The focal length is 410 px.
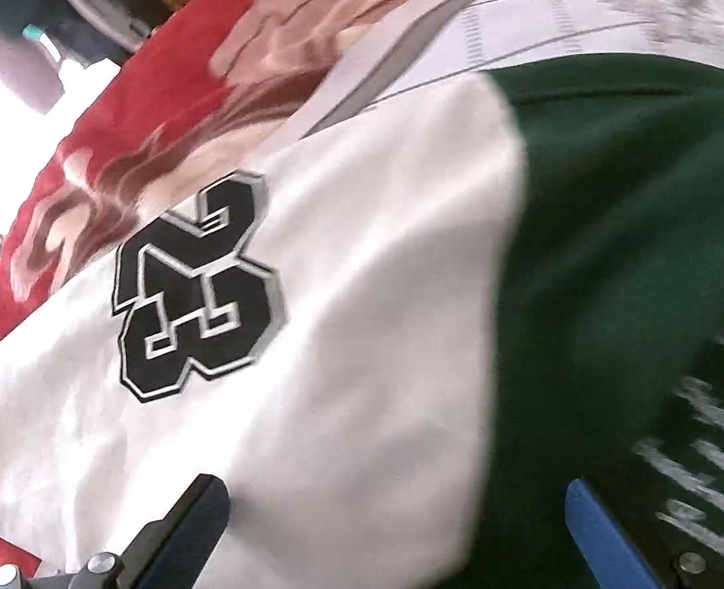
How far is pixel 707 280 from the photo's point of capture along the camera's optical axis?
0.11 meters

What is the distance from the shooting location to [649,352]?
0.11 meters

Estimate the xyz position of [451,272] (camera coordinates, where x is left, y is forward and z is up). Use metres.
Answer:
(-0.032, 0.143, 0.008)

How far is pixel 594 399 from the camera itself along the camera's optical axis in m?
0.12

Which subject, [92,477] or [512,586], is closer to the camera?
[512,586]

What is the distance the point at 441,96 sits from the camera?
0.19 meters

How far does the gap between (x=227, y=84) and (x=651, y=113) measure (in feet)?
0.94

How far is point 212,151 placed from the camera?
0.24 m

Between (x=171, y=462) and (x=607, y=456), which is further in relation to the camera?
(x=171, y=462)

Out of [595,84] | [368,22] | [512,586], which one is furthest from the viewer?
[368,22]

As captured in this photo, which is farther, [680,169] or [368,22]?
[368,22]

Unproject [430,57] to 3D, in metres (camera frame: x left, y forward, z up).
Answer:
(-0.038, 0.211, 0.146)

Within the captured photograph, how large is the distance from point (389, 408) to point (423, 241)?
64mm

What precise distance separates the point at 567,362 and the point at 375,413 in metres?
0.07

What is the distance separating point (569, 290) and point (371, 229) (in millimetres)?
84

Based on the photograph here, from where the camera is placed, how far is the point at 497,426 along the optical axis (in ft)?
0.39

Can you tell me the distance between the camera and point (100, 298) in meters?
0.22

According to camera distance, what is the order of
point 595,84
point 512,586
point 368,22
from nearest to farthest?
point 512,586
point 595,84
point 368,22

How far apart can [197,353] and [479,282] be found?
0.13m

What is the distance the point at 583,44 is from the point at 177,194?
0.888ft

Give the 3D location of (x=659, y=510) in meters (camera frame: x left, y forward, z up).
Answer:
(-0.102, 0.093, -0.070)

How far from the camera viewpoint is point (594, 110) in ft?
0.51

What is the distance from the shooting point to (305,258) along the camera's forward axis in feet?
0.58
